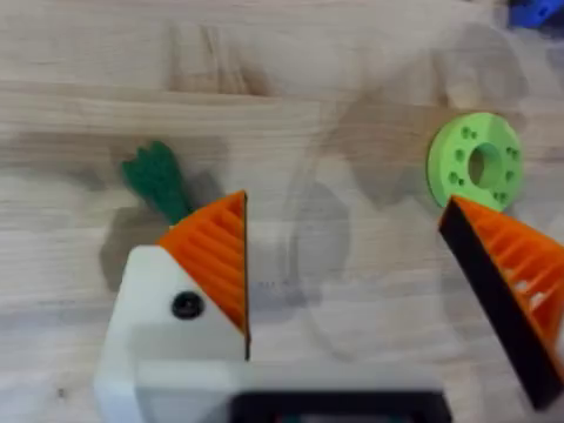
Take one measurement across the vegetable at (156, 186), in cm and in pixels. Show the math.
Actual size: about 3.5 cm
Opposite edges: (143, 199), (180, 166)
Apparent size = sqrt((180 - 143)^2 + (199 - 166)^2) = 50 px
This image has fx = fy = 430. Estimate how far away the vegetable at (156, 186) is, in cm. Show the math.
Depth = focal length * actual size / apparent size = 430 * 3.5 / 50 = 30.1 cm
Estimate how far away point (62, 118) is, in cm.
28.6
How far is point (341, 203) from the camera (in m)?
0.348
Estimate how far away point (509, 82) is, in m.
0.408
